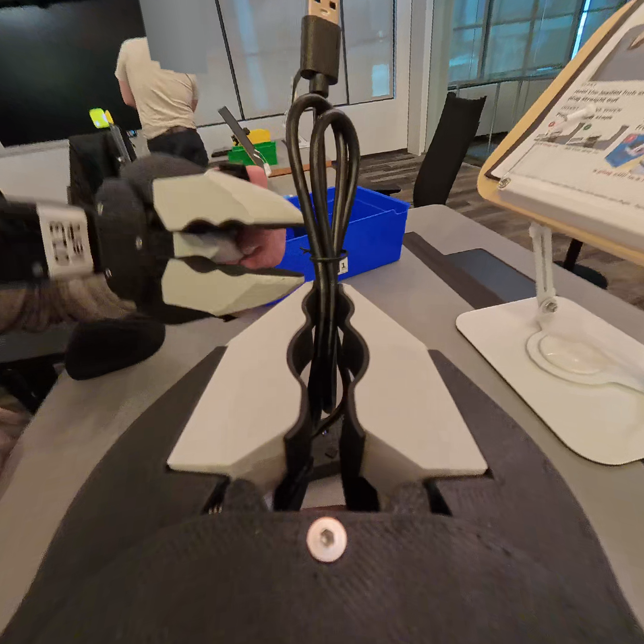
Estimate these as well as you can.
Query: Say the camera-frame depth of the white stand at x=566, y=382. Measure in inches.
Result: 13.0 in
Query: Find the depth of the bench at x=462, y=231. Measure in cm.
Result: 66.7 cm
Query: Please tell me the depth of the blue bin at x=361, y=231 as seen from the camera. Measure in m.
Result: 0.515 m
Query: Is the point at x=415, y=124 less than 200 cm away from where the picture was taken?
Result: no
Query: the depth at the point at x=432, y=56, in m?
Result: 4.283 m
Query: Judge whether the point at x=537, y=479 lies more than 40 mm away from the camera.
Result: yes
